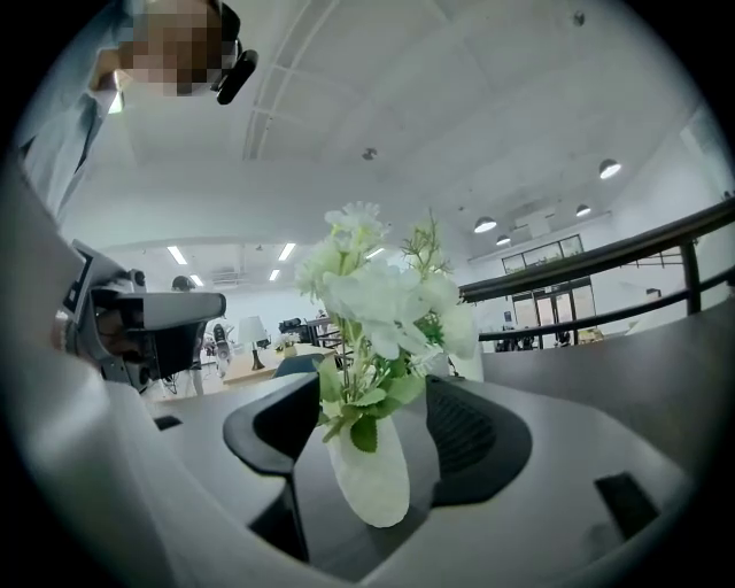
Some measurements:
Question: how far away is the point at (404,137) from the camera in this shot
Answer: 2.34 meters.

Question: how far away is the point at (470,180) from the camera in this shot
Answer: 3.44 meters.

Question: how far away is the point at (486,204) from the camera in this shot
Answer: 4.38 meters.

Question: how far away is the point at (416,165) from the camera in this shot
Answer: 3.02 meters.

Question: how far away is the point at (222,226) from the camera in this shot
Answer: 1.65 meters.

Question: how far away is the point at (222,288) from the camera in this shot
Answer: 4.92 meters.

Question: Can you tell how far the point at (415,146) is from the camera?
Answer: 2.55 meters.

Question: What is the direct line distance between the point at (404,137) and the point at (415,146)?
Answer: 0.31 meters.

